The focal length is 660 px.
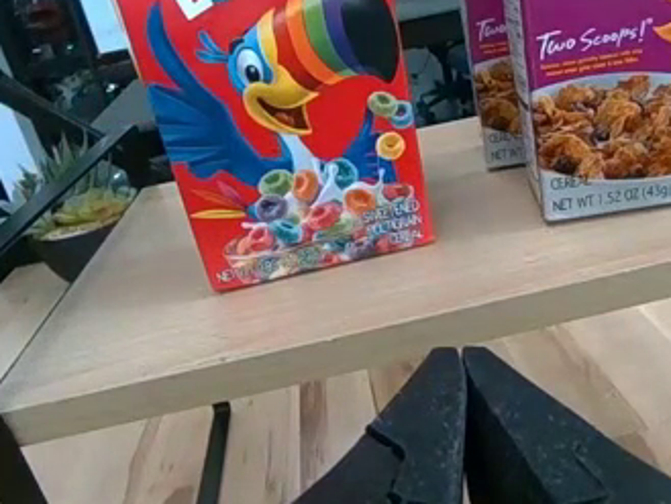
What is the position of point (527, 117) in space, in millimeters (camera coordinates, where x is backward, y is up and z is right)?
(-199, 41, 59)

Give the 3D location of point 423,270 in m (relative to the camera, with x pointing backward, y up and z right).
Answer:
(-0.199, -0.006, 0.027)

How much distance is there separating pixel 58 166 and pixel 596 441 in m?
0.677

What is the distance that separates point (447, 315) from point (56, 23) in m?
4.013

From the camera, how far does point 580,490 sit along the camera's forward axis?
5.9cm

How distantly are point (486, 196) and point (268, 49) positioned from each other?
99 mm

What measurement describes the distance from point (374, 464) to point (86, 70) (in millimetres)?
4064

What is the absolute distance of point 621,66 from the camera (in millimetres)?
183

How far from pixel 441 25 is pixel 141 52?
1053 millimetres

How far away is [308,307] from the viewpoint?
0.640ft

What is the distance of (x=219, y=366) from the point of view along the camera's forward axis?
17.8 cm

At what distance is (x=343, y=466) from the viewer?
6.6 centimetres

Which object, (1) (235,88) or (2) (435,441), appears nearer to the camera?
(2) (435,441)

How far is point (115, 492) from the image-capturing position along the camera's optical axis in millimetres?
369

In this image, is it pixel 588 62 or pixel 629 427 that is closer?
pixel 588 62

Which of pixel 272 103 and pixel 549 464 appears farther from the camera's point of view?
pixel 272 103

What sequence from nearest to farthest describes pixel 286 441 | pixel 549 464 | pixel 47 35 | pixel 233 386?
pixel 549 464 → pixel 233 386 → pixel 286 441 → pixel 47 35

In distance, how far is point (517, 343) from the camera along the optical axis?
1.339ft

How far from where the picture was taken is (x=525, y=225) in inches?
8.27

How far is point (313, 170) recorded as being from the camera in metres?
0.202

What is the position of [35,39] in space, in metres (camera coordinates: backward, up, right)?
(-3.715, 1.135, -1.591)

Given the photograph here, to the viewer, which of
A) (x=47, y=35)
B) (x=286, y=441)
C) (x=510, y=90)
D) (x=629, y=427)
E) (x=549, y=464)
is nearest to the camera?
(x=549, y=464)

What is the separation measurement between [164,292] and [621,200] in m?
0.151
